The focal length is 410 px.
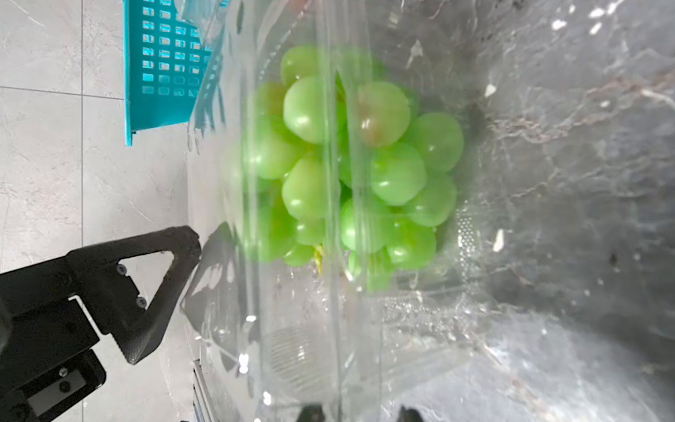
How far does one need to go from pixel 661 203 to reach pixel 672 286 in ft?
0.054

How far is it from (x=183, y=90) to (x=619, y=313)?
0.396 meters

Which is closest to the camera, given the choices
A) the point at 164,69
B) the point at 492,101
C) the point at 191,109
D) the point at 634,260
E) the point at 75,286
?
the point at 634,260

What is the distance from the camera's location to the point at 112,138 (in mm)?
704

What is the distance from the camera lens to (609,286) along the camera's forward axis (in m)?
0.095

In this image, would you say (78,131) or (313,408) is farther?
(78,131)

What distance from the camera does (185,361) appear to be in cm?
78.3

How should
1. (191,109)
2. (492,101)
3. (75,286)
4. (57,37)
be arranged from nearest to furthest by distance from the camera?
(492,101)
(75,286)
(191,109)
(57,37)

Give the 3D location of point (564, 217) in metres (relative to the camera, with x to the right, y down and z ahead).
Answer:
(0.061, 0.001, 0.106)

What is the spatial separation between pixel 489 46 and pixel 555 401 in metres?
0.101

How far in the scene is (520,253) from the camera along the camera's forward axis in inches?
4.67

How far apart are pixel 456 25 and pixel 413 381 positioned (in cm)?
13.1

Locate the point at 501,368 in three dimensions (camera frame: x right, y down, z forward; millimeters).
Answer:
(52, 46, 126)

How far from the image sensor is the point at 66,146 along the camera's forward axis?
26.72 inches

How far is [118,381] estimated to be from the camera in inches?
29.24

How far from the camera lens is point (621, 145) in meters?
0.091

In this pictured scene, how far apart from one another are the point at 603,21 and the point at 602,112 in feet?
0.068

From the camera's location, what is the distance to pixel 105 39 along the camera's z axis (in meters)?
0.690

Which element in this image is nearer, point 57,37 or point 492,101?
point 492,101

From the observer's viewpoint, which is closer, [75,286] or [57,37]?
[75,286]

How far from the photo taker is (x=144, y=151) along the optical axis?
724 millimetres

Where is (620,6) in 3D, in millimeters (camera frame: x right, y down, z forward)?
(68, -45, 91)

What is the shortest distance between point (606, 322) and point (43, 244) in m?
0.782
